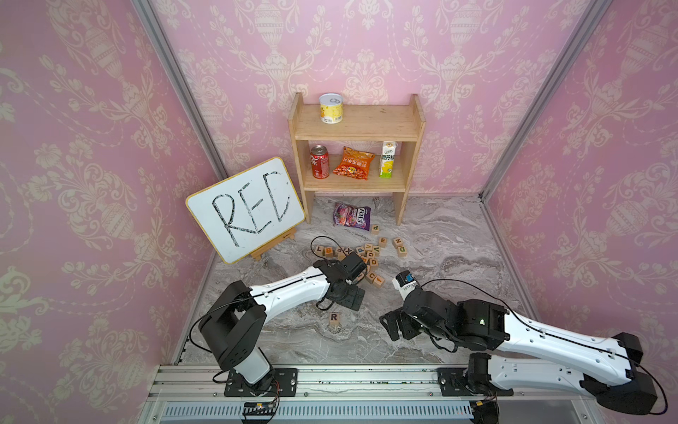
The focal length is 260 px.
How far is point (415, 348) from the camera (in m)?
0.812
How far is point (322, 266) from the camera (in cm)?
62.7
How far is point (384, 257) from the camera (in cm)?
102.5
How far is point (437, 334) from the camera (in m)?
0.543
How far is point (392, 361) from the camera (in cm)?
79.3
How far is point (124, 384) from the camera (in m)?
0.664
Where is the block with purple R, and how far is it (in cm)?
(334, 318), 84.4 cm
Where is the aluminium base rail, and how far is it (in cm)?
(413, 395), 74.6 cm
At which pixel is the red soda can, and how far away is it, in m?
(319, 157), 0.906 m
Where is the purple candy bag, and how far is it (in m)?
(344, 214), 1.111 m
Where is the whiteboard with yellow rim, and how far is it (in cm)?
(243, 212), 91.6 cm
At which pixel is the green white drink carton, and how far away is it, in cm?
(387, 159), 92.4 cm
